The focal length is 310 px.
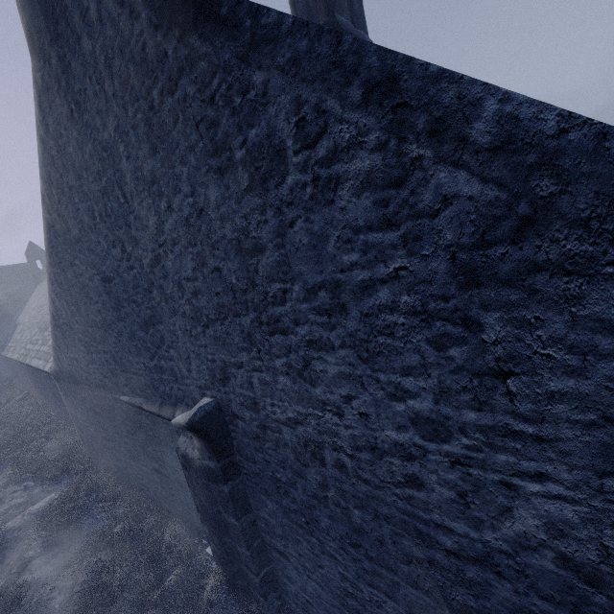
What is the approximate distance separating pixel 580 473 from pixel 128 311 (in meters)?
5.30

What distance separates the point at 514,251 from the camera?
128cm

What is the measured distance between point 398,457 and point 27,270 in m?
51.9

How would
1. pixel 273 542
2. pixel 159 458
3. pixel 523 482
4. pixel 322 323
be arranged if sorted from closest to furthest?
pixel 523 482
pixel 322 323
pixel 273 542
pixel 159 458

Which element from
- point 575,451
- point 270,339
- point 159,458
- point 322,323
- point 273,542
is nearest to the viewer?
point 575,451

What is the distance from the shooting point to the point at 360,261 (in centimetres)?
179

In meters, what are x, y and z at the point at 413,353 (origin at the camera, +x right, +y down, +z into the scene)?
(0.60, 0.26, 1.73)

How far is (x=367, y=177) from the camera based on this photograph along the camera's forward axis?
1.61 meters

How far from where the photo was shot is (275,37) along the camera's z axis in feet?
5.89

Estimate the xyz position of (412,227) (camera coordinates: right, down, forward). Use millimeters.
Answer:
(524, -395, 1531)

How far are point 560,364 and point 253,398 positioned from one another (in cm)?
250

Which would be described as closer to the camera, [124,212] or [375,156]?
[375,156]

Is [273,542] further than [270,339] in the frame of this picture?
Yes

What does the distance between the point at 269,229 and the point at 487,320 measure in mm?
1507

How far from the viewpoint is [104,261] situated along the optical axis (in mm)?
4777

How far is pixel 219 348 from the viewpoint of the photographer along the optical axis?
10.7 ft

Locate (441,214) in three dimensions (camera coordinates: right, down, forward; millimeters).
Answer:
(624, -429, 1422)

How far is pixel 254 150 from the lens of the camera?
2.09 metres

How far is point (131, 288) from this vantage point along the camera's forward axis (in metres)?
4.49

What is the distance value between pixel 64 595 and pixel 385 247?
26.0 feet

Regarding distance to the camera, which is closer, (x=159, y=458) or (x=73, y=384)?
(x=159, y=458)

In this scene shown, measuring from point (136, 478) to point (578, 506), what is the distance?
8.15m

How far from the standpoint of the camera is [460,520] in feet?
6.08
